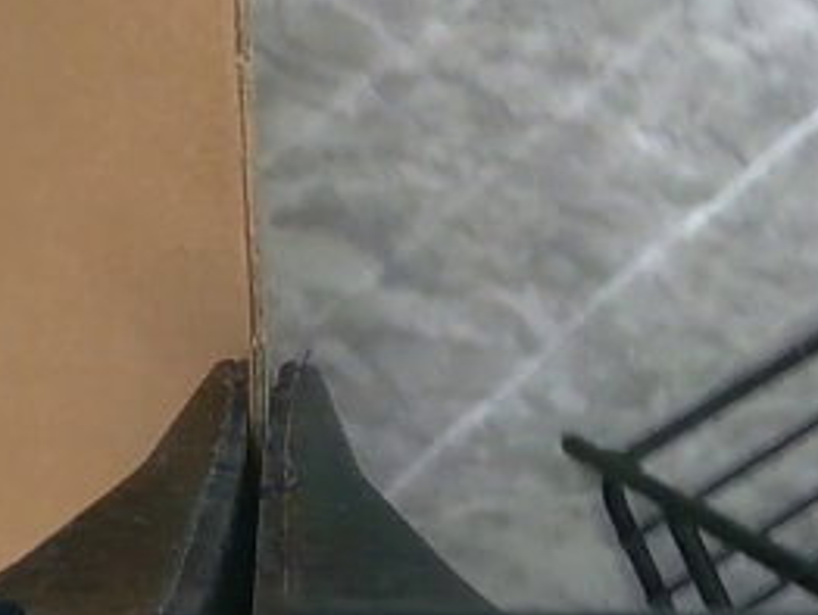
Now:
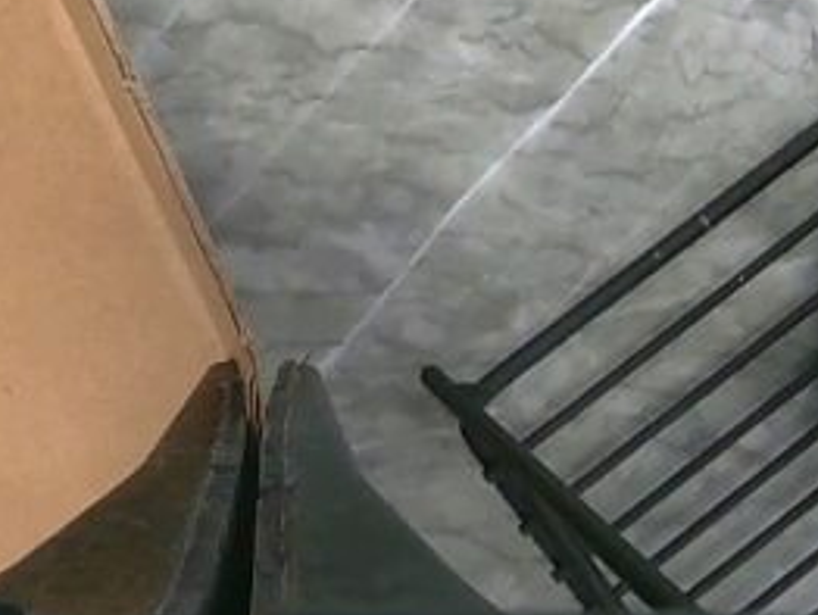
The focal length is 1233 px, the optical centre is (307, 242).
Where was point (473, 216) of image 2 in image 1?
[627, 295]
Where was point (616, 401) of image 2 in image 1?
[739, 496]
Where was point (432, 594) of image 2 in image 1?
on the gripper
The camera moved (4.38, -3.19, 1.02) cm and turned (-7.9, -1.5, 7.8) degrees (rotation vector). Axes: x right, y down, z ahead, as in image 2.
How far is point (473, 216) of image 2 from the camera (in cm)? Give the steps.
Match in image 1: (627, 295)
Lens distortion: small
Corrected for the turn = (627, 295) rotated by (7.9, 1.5, -7.8) degrees = (656, 78)
Parallax in x = 656 - 473 = 183 px
Pixels from centre = 656 - 307 = 349 px
Depth = (focal length * move right - pixels from centre * move ahead) / parallax = (1233 * 4.38 - 349 * 1.02) / 183 = (5400.54 - 355.98) / 183 = 5044.56 / 183 = 27.6 cm
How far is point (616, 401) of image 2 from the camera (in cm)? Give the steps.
Match in image 1: (739, 496)
Lens distortion: small
Corrected for the turn = (739, 496) rotated by (7.9, 1.5, -7.8) degrees = (788, 262)
Parallax in x = 788 - 616 = 172 px
Pixels from centre = 788 - 307 = 481 px
Depth = (focal length * move right - pixels from centre * move ahead) / parallax = (1233 * 4.38 - 481 * 1.02) / 172 = (5400.54 - 490.62) / 172 = 4909.92 / 172 = 28.5 cm
